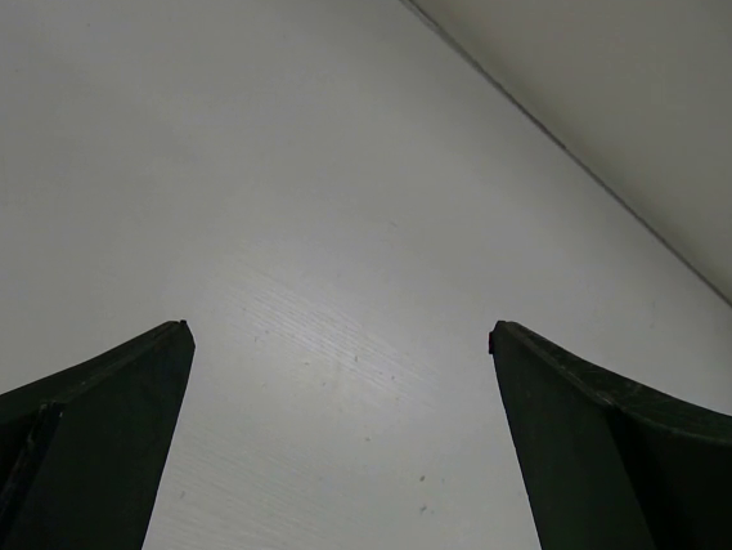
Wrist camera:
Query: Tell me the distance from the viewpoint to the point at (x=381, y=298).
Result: roughly 50.3 cm
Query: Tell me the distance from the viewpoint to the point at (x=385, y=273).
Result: roughly 51.1 cm
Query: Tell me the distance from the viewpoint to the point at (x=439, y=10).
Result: roughly 63.1 cm
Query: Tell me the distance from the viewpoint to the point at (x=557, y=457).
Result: roughly 10.4 cm
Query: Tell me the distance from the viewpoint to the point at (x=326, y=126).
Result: roughly 51.7 cm
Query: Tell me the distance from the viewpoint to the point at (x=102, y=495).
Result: roughly 9.8 cm
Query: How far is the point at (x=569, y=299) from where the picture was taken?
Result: roughly 65.0 cm
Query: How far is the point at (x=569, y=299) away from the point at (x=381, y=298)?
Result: roughly 28.8 cm
